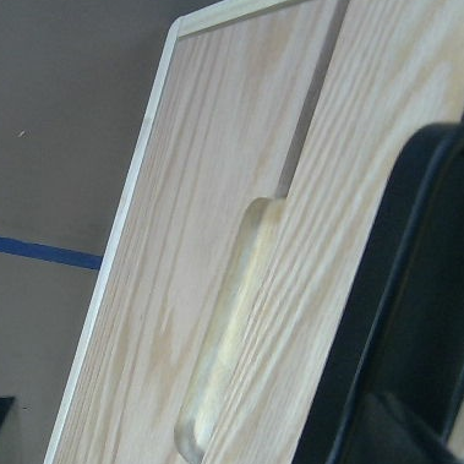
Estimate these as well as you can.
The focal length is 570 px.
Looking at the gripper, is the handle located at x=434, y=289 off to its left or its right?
Right
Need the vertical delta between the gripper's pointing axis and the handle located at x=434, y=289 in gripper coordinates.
Up by 3.5 centimeters
